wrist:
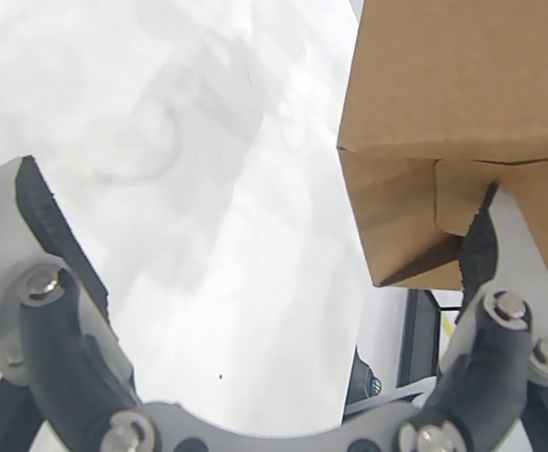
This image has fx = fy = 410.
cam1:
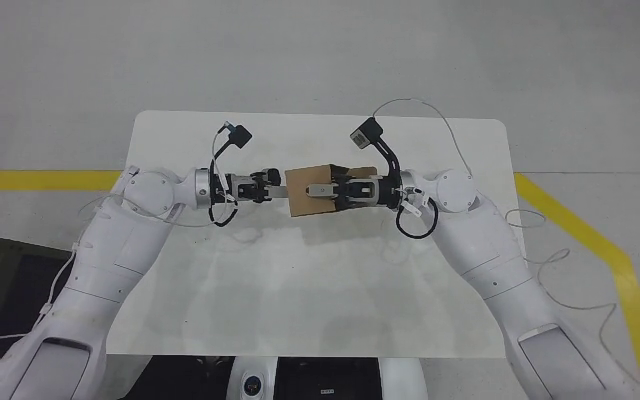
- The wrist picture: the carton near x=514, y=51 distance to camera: 100 mm.
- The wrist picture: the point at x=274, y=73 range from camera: 394 mm.
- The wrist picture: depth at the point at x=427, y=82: 104 mm.
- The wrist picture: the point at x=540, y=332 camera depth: 84 mm.
